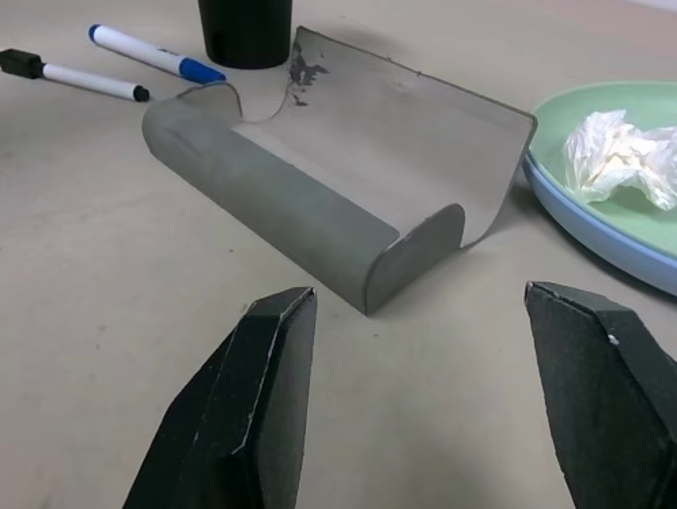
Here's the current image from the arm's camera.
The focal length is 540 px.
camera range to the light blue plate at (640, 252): 6.5 inches
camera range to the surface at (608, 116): 7.8 inches
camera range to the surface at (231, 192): 7.7 inches
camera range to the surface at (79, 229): 7.7 inches
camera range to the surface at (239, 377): 2.7 inches
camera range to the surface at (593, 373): 2.8 inches
